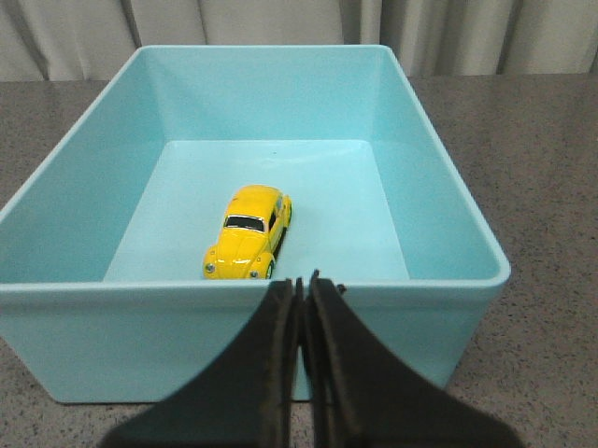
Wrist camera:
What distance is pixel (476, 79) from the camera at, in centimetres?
About 64.9 centimetres.

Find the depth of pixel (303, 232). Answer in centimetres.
About 37.4 centimetres.

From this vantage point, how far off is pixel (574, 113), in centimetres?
About 56.5 centimetres.

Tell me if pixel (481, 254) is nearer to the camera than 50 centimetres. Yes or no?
Yes.

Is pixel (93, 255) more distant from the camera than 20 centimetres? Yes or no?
Yes.

